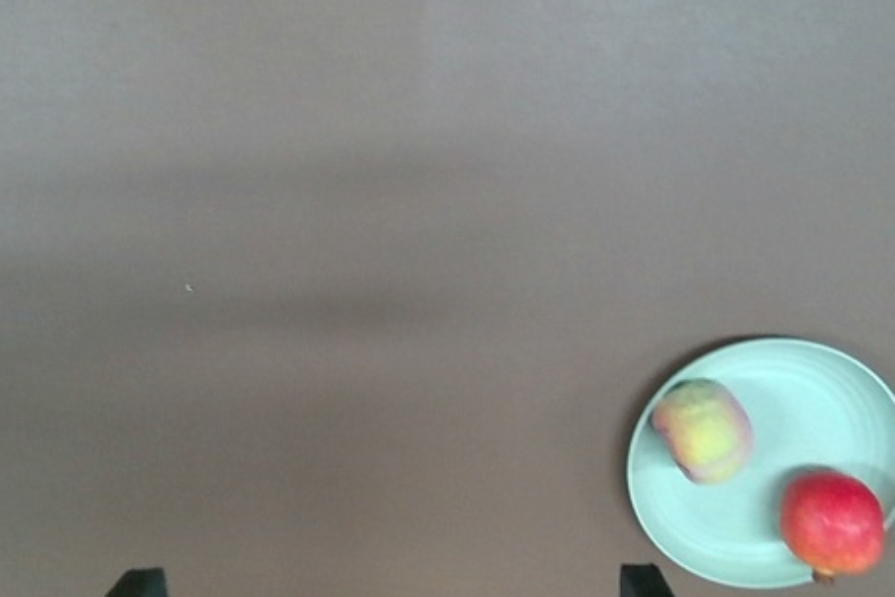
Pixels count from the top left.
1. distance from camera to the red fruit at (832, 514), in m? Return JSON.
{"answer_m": 0.582}
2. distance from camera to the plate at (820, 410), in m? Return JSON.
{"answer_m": 0.623}
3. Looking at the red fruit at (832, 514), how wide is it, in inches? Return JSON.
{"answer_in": 3.0}
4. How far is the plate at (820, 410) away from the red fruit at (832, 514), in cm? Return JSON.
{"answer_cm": 8.6}
